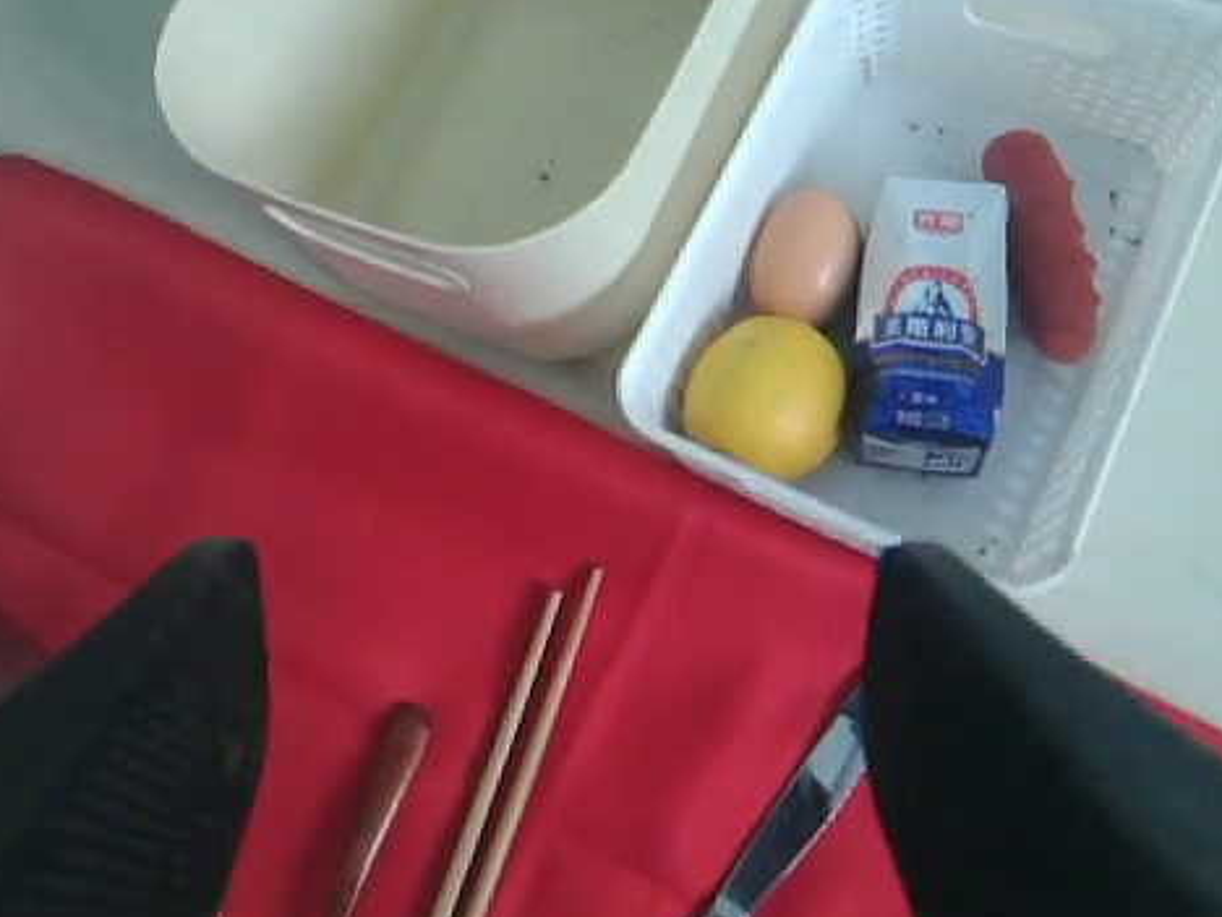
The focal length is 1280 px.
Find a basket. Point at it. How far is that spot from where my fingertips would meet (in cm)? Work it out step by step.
Where the fingertips would meet: at (578, 636), depth ≈ 12.0 cm
Basket: at (941, 40), depth ≈ 51.2 cm
Forward = object depth − fingertip depth = 51.2 − 12.0 = 39.2 cm
Right of the fingertips ≈ 14.9 cm
Down from the fingertips ≈ -12.7 cm
Straight-line distance = √(forward² + right² + down²) = √(39.2² + 14.9² + (-12.7)²) = 43.8 cm
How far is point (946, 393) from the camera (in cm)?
43.9
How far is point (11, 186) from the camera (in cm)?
58.2
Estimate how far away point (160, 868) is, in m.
0.09
